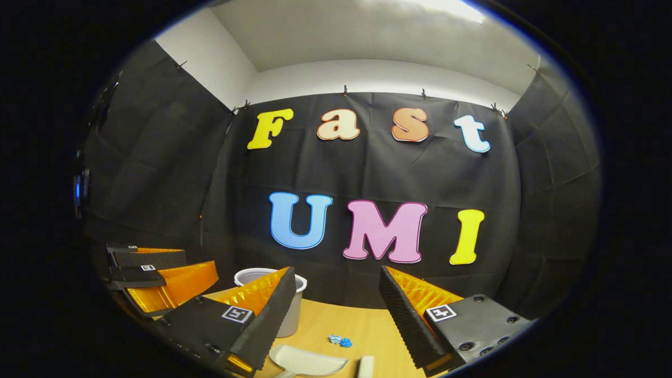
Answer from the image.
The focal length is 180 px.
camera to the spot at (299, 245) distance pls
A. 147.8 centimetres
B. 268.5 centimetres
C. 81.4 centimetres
C

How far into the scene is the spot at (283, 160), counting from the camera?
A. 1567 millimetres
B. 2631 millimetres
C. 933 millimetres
C

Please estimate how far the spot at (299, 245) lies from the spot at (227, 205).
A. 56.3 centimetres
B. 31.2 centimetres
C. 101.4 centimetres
A

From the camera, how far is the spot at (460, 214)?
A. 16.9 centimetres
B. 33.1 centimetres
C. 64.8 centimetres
C

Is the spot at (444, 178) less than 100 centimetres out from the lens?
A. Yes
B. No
A

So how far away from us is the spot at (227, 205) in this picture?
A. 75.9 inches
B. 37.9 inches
B

